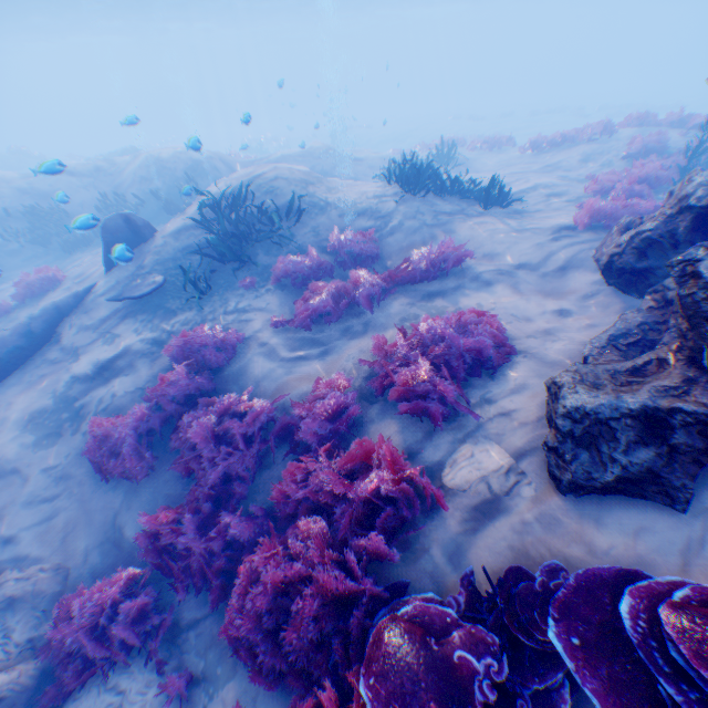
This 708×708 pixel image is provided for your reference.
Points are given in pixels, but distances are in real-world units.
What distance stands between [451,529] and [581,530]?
1169 mm

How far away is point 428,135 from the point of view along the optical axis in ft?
124

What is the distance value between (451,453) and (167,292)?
7407 mm

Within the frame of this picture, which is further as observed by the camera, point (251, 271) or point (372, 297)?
point (251, 271)

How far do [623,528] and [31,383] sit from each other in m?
10.5

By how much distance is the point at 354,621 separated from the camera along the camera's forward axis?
3.06 meters

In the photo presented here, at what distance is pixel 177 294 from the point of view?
8312 mm

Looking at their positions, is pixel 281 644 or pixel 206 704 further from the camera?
pixel 206 704

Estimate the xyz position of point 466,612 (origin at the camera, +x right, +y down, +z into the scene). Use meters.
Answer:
(0.94, 2.16, 2.96)

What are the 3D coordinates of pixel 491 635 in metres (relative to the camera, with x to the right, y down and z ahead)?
(1.09, 2.23, 2.80)

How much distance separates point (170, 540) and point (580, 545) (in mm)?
4894

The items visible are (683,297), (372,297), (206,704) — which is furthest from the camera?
(372,297)

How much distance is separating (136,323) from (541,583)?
855cm

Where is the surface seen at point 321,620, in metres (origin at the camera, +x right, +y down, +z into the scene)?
(-0.31, 2.53, 3.37)

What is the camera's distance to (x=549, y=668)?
8.67 feet

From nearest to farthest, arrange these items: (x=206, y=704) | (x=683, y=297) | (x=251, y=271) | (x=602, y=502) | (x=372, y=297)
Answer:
(x=683, y=297) < (x=602, y=502) < (x=206, y=704) < (x=372, y=297) < (x=251, y=271)

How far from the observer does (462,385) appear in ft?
17.0

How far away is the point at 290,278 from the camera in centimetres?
822

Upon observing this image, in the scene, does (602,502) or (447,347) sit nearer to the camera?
(602,502)

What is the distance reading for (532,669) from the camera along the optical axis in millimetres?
2664

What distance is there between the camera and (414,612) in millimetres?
2973

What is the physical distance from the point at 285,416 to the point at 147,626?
320 cm

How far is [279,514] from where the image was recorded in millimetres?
4715
